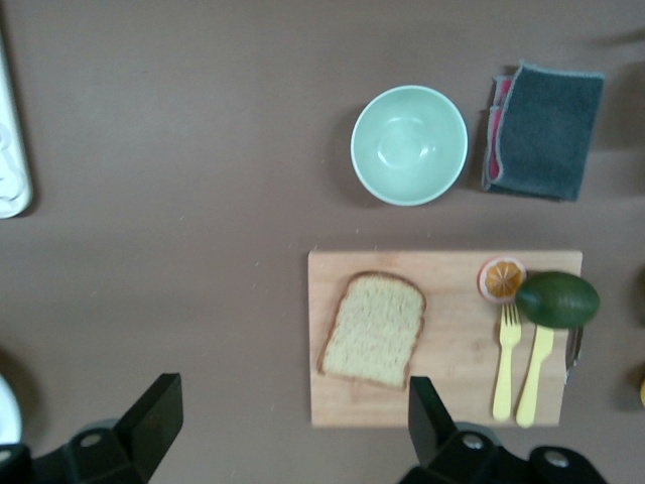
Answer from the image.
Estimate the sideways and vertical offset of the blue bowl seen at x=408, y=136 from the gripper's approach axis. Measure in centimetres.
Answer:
The gripper should go 10.8 cm right and 14.7 cm up.
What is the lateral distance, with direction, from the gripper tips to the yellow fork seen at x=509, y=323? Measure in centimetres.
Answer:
Probably 24.1 cm right.
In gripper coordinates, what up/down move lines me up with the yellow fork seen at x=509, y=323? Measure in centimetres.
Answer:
The gripper should go 7.4 cm down.
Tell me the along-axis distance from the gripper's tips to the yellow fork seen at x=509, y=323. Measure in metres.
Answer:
0.306 m more.
